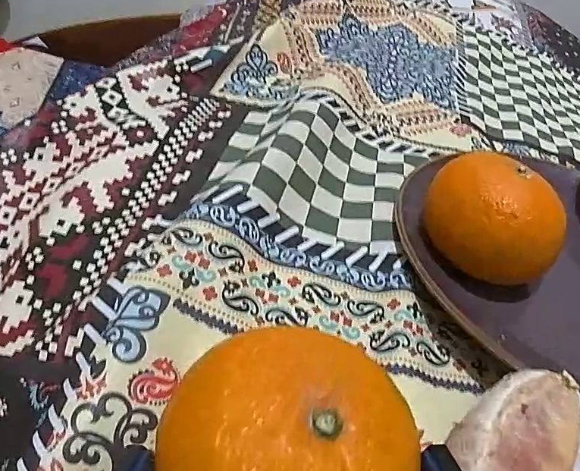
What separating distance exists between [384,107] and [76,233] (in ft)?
0.698

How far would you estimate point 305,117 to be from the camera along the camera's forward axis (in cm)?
24.0

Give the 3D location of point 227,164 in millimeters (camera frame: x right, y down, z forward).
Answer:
(-29, -34, 218)

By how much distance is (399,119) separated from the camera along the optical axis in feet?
0.971

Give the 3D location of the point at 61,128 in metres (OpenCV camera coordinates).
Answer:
(-0.121, -0.063, 0.228)

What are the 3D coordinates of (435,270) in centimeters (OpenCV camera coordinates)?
(5.8, 1.3, 18.0)

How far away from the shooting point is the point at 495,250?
16.8cm

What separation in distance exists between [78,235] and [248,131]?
0.353 feet

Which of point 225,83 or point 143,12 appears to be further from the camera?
point 143,12

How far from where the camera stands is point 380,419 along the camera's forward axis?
9.4 centimetres

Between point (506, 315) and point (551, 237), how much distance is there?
38mm

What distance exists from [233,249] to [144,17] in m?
0.724

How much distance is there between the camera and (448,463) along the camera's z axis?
9.3 cm

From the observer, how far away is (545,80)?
393 mm

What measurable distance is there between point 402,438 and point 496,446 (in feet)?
0.134

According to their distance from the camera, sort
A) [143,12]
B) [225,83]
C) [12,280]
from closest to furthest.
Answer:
[12,280], [225,83], [143,12]

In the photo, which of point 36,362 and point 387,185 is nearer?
point 36,362

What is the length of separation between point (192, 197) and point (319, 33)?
22.6 cm

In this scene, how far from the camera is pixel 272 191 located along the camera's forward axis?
0.651 feet

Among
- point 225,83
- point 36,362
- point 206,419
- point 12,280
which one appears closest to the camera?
point 206,419

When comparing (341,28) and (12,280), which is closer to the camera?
(12,280)

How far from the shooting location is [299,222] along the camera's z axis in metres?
0.202

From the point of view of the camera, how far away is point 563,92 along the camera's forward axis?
15.43 inches
